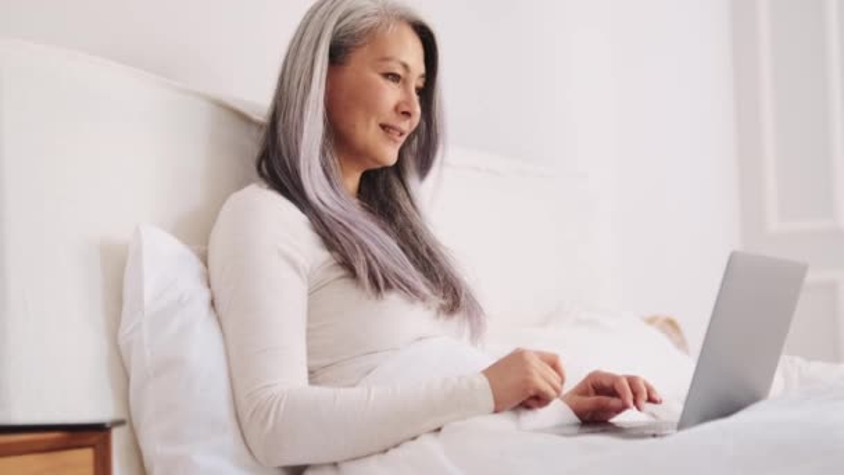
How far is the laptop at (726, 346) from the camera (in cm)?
120.9
